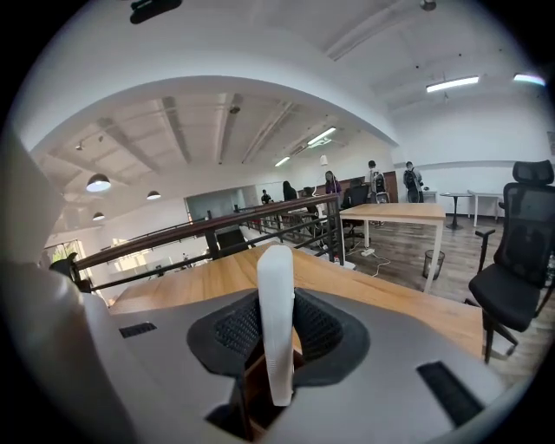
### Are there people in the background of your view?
Yes, several people can be seen in the background.

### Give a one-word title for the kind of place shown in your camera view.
Office

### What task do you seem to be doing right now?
I seem to be holding a slim white object between my gripper's fingers, perhaps to move it somewhere.

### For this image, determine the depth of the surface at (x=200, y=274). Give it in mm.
That's 647 mm.

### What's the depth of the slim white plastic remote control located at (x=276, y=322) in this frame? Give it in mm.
That's 99 mm.

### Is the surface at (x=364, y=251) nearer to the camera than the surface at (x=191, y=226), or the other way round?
The surface at (x=191, y=226) is closer.

